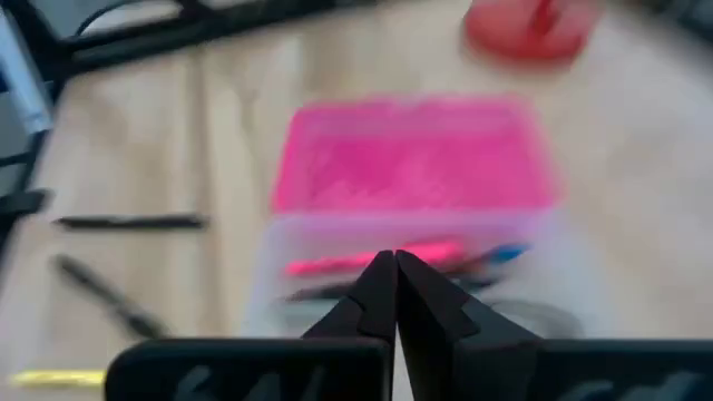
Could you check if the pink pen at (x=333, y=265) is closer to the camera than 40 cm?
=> Yes.
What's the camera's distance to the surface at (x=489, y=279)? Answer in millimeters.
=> 256 mm.
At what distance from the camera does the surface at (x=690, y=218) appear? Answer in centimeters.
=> 27.8 cm.
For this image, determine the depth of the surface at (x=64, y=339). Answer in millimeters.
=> 246 mm.
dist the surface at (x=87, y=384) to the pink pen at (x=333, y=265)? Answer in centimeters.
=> 17.0 cm.
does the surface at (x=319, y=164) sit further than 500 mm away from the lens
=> No.
